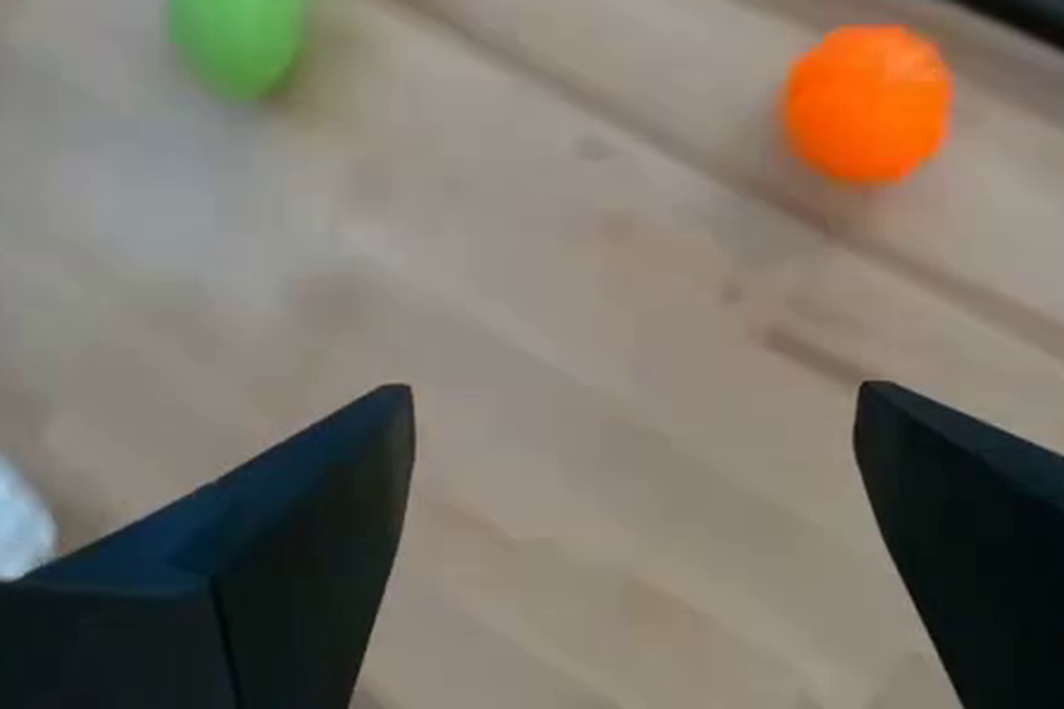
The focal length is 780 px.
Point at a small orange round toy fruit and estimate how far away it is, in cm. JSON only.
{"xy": [872, 82], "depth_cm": 24.0}
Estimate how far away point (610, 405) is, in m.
0.278
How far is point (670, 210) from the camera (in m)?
0.283
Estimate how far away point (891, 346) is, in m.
0.266
